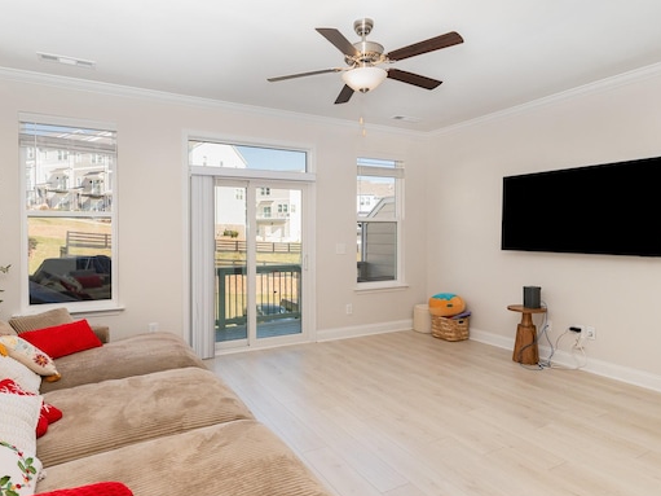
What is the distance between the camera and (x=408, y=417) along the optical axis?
313 cm

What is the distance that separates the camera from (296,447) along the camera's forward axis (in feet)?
8.78

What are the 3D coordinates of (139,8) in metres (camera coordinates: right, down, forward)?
(-1.24, -1.55, 2.61)

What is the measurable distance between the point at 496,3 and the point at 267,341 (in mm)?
3954

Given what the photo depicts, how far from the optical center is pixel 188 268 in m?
4.38

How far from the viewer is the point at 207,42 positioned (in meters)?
3.08

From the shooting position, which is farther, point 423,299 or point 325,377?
point 423,299

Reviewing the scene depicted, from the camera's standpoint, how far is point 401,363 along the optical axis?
4430 mm

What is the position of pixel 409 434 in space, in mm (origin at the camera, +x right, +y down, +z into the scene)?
(530, 1267, 2872)

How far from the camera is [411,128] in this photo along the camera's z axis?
18.9 ft

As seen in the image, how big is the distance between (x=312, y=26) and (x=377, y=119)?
2.52 metres

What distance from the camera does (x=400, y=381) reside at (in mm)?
3896

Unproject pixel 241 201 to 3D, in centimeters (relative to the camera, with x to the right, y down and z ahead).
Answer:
(-105, -54, 478)

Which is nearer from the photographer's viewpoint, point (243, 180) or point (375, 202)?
point (243, 180)

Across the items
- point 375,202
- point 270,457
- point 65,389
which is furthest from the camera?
point 375,202

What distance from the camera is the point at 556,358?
4.51 m

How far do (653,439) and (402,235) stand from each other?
11.7ft

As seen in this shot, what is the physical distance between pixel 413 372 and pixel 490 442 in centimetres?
138

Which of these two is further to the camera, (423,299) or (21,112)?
(423,299)

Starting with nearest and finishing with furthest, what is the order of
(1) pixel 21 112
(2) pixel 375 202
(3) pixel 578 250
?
(1) pixel 21 112
(3) pixel 578 250
(2) pixel 375 202

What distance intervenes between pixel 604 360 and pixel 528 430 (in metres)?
1.74

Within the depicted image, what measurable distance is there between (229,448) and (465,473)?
1.48m

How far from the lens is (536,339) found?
4.42m
